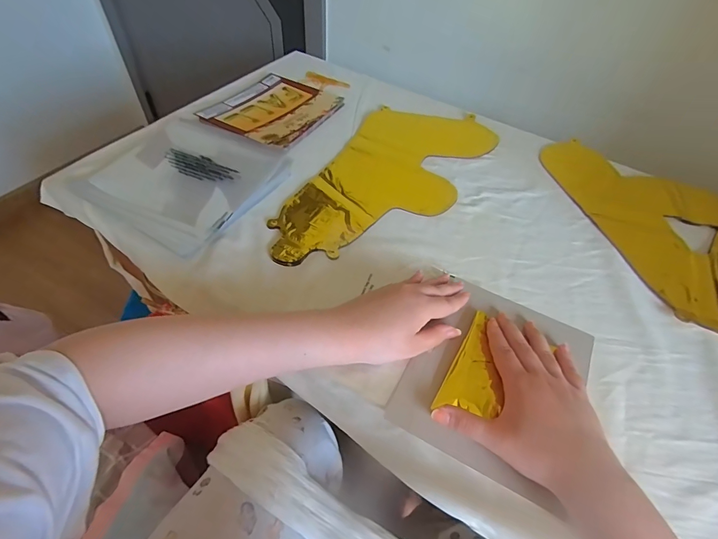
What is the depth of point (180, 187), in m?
0.524
